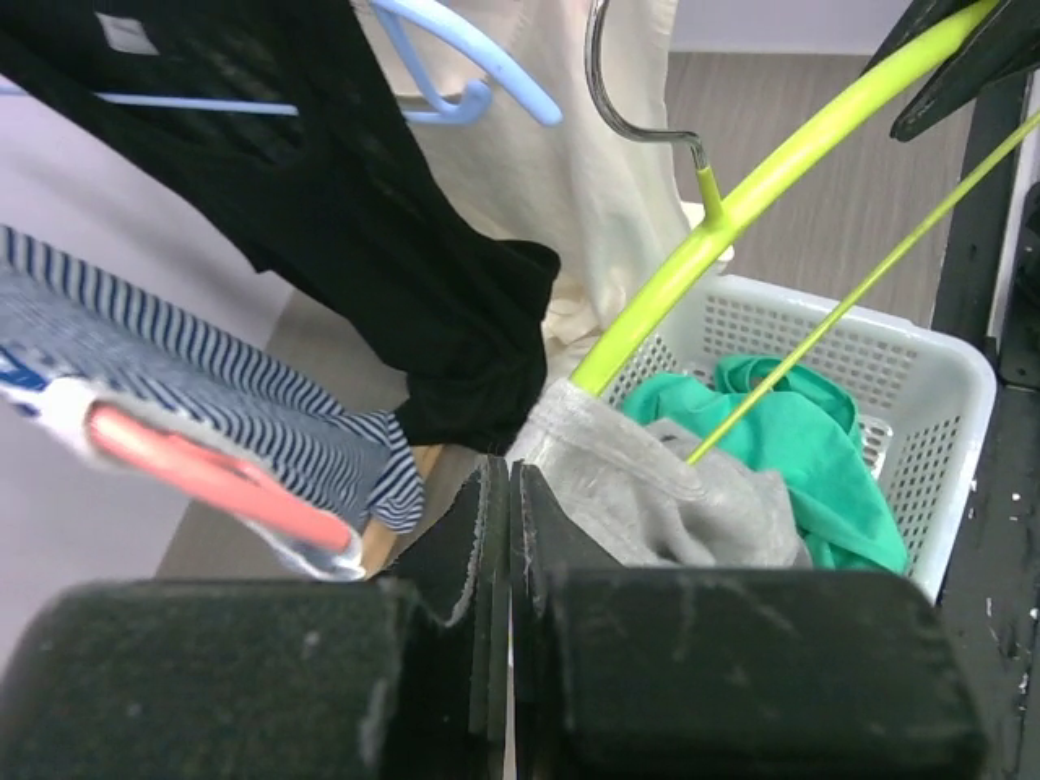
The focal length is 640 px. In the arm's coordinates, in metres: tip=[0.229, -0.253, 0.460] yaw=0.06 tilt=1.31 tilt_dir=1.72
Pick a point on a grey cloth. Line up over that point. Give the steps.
Grey cloth: at (655, 511)
Going straight down, the gripper lands at: (684, 615)
Error right in the picture ≈ 0.022 m, after correcting for the viewing angle (in raw pixels, the point is left of the landing spot)
Error up in the picture ≈ 0.013 m
Picture right, in the arm's axes = (cos(yaw), sin(yaw)) = (cos(0.06), sin(0.06)) = (0.998, 0.060)
Picture up, in the arm's axes = (-sin(yaw), cos(yaw)) = (-0.060, 0.998)
Move = error right × picture right + error up × picture up = 0.022 × (0.998, 0.060) + 0.013 × (-0.060, 0.998) = (0.021, 0.014) m
Target = tip + move = (0.229, -0.253) + (0.021, 0.014) = (0.250, -0.239) m
Length of the move = √(0.021² + 0.014²) = 0.025 m
Lined up before moving (within 0.02 m)? 0.025 ≥ 0.02, so no
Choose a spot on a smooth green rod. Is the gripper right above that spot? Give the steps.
Smooth green rod: at (889, 77)
Going straight down, the gripper lands at: (684, 615)
Error right in the picture ≈ 0.108 m
Error up in the picture ≈ 0.108 m
Picture right, in the arm's axes = (cos(yaw), sin(yaw)) = (cos(0.06), sin(0.06)) = (0.998, 0.060)
Picture up, in the arm's axes = (-sin(yaw), cos(yaw)) = (-0.060, 0.998)
Move = error right × picture right + error up × picture up = 0.108 × (0.998, 0.060) + 0.108 × (-0.060, 0.998) = (0.101, 0.114) m
Target = tip + move = (0.229, -0.253) + (0.101, 0.114) = (0.330, -0.139) m
Length of the move = √(0.101² + 0.114²) = 0.152 m
Lined up (within 0.02 m)? 0.152 ≥ 0.02, so no
